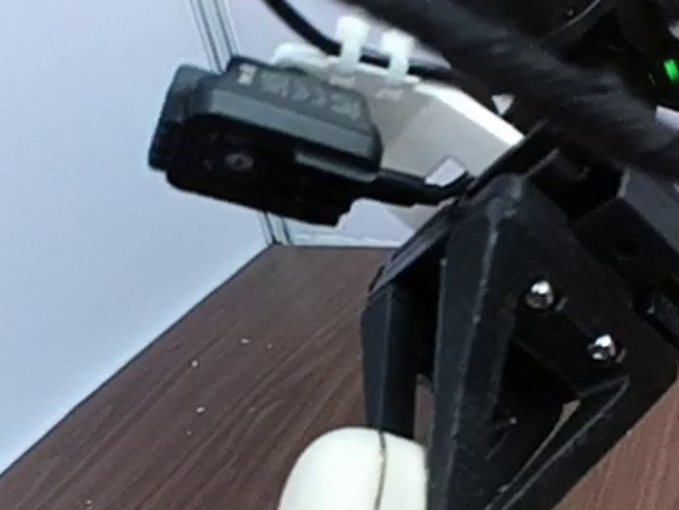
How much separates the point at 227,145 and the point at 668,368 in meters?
0.12

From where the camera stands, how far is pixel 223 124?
0.14m

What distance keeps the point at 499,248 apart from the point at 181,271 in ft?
2.33

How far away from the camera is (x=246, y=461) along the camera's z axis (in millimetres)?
492

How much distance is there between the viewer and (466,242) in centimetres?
14.3

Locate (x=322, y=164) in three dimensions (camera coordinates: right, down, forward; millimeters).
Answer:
(-4, -21, 149)

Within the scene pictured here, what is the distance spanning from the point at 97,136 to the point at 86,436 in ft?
1.10

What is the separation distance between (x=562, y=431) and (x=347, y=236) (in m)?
0.74

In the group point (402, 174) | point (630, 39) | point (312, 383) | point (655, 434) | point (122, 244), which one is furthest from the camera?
point (122, 244)

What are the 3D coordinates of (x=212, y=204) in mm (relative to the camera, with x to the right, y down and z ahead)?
(-171, -69, 849)

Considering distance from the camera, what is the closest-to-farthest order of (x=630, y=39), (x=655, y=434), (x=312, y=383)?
(x=630, y=39)
(x=655, y=434)
(x=312, y=383)

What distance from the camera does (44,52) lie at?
63.1cm

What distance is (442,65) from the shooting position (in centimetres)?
15.9

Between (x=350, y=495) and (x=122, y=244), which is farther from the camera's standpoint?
(x=122, y=244)

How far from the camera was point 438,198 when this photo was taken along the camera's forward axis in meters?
0.17

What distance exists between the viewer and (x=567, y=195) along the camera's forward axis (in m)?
0.15

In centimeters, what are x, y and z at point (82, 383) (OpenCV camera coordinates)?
(-29.0, 14.0, 67.3)

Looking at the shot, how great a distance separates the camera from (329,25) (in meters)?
0.76

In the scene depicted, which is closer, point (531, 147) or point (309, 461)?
point (309, 461)

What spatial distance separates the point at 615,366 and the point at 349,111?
0.285ft

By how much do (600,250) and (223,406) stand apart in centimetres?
48.1

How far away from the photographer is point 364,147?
14.9 centimetres

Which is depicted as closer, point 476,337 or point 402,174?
point 476,337
